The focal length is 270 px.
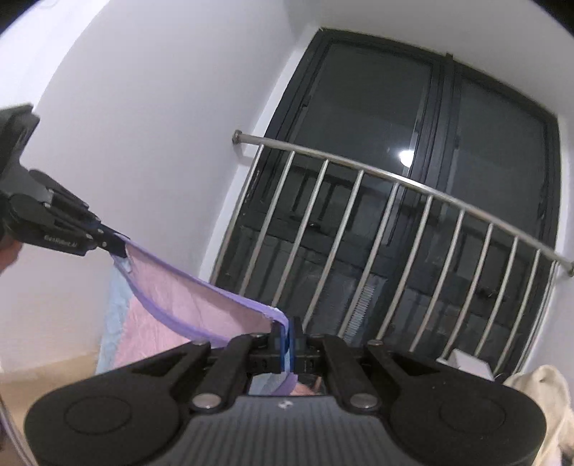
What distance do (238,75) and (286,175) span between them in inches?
17.73

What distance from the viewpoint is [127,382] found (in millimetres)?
55

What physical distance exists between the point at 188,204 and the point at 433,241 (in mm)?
904

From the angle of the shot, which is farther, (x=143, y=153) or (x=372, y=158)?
(x=372, y=158)

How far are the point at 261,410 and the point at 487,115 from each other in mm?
1418

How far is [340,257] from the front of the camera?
37.68 inches

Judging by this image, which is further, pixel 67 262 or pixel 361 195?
pixel 361 195

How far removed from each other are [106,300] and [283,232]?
67.6cm

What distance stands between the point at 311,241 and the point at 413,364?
916mm

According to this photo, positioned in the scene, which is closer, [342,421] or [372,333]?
[342,421]

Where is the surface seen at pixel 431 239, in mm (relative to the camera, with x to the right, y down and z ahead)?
(522, -68, 870)

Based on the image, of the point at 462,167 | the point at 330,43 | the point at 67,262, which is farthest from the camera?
the point at 330,43

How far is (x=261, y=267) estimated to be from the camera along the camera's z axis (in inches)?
40.28

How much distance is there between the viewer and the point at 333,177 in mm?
967

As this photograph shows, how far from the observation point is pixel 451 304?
2.746 ft

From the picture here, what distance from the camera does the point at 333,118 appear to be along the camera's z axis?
103.3cm

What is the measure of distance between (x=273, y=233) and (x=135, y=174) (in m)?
0.554

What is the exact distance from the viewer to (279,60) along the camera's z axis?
3.246 ft

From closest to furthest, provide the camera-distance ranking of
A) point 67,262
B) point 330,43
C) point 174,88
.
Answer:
point 67,262 < point 174,88 < point 330,43

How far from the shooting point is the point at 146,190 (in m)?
0.697

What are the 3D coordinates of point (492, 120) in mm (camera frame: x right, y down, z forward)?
(955, -643, 838)

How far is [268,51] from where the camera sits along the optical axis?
0.893 meters

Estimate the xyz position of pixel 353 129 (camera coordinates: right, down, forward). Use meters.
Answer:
(0.280, -0.546, 1.008)
